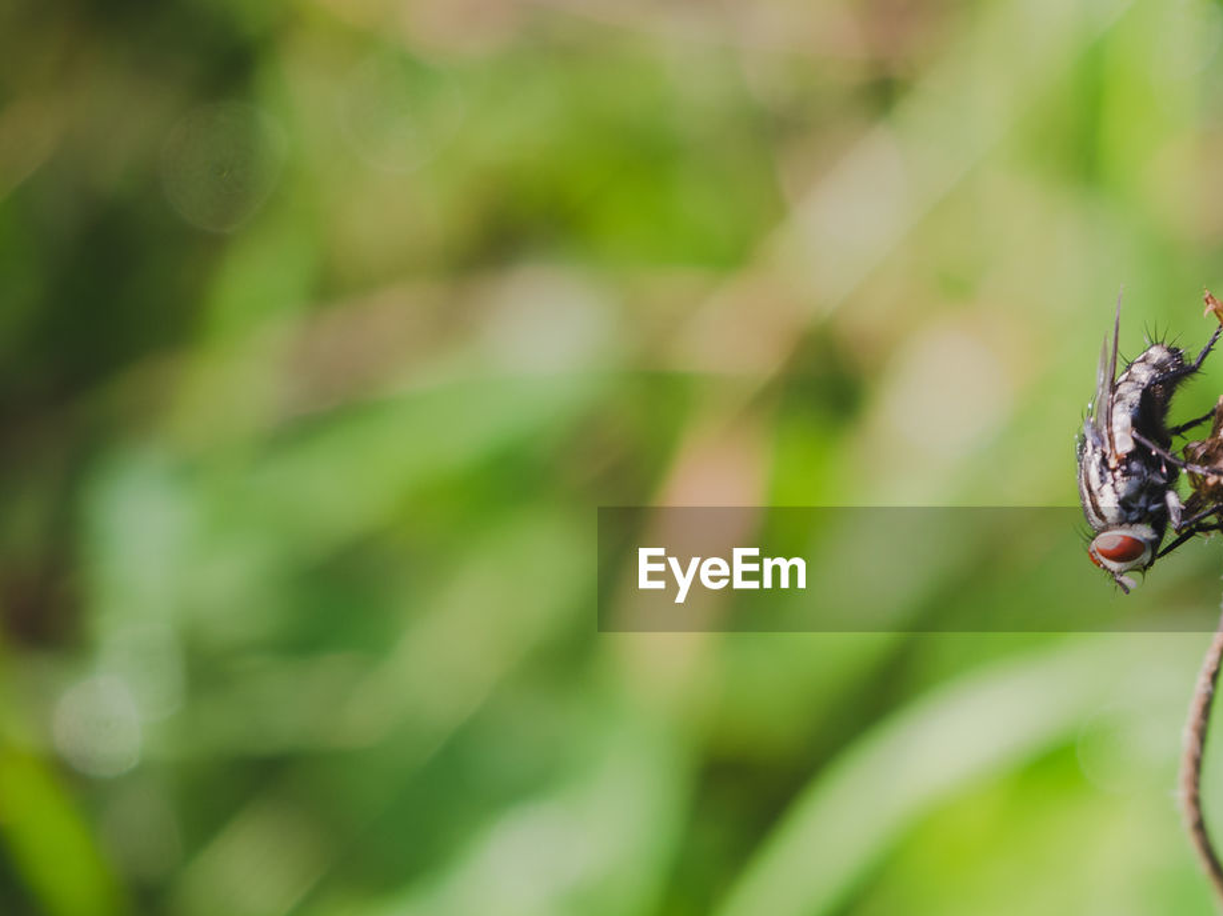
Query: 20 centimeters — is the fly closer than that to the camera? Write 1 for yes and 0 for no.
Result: 1
